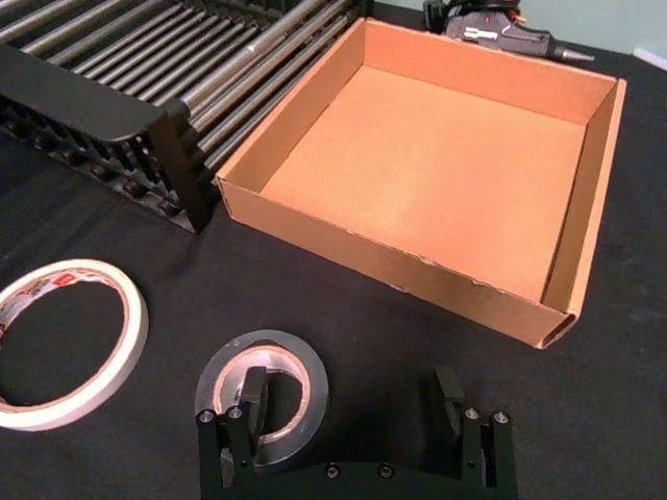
Need depth of pixel (279, 375) from the camera. [millimeters] Digits only.
Answer:
208
Relative to the camera, is pixel (89, 64) nearer than pixel (557, 307)? Write 1 for yes and 0 for no.
Answer:
0
In this picture, how far from the camera is pixel (256, 194) in millimeters? Digits only.
Answer:
230
Which sits in front relative to the camera, pixel (562, 25) or pixel (474, 296)?
Answer:
pixel (474, 296)
What's the z-distance of pixel (561, 269) from the camera in millimeters? Digits only.
Answer:
221
What is the Euclidean distance between pixel (279, 375) and pixel (562, 25) in millimeters? Digits only.
Answer:
387
Straight-line distance, pixel (561, 269) to pixel (557, 307) in millimeters? Digits only.
Answer:
32
